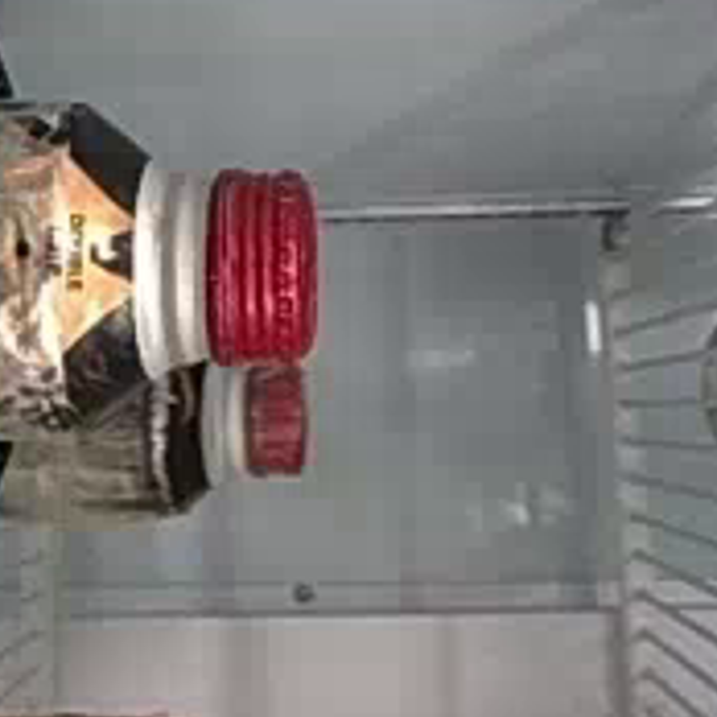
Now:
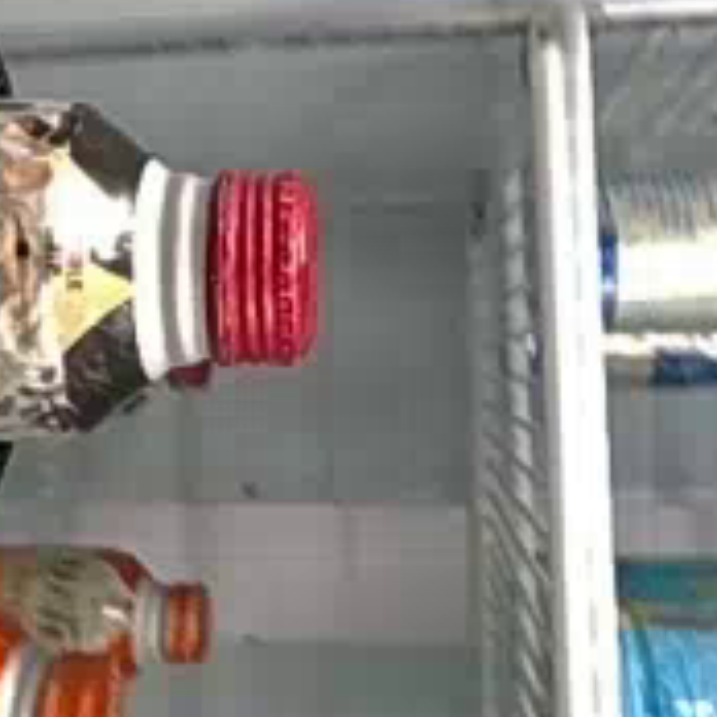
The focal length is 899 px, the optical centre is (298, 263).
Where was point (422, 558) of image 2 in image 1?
[545, 686]
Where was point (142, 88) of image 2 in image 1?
out of view
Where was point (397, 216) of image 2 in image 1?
[492, 229]
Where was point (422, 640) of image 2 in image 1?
out of view
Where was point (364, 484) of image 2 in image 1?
[457, 583]
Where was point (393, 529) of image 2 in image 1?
[504, 647]
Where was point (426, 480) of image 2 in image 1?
[539, 576]
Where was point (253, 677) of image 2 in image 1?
out of view
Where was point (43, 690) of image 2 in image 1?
out of view
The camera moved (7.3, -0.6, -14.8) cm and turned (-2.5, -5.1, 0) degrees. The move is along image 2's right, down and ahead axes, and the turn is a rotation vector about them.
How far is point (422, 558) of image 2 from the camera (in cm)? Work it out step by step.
Match in image 1: (545, 686)
Lens distortion: small
Without the rotation = (545, 686) rotated by (2.5, 5.1, 0) degrees = (628, 650)
Shift in x = 628 - 422 = 206 px
Pixels from centre = 628 - 298 = 330 px
Depth = (focal length * move right - pixels from centre * move ahead) / shift = (899 * 7.3 - 330 * (-14.8)) / 206 = (6562.7 - (-4884)) / 206 = 11446.7 / 206 = 55.6 cm
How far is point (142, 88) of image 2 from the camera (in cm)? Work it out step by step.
Match in image 1: out of view, so can't triangulate
Depth ~ 34.9 cm
